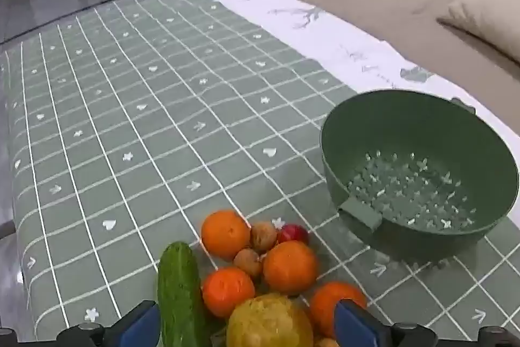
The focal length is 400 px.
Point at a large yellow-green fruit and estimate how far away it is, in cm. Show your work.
Position in the image: (269, 340)
Edge pixels: (226, 340), (313, 340)
Apparent size = 313 - 226 = 87 px
Real size ≈ 6.2 cm
Depth = focal length · real size / apparent size = 400 · 6.2 / 87 = 28.5 cm
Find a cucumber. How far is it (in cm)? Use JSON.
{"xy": [184, 327], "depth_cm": 29.4}
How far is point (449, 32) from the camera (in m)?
0.64
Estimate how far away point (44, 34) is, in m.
0.80
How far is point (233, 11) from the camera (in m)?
0.75
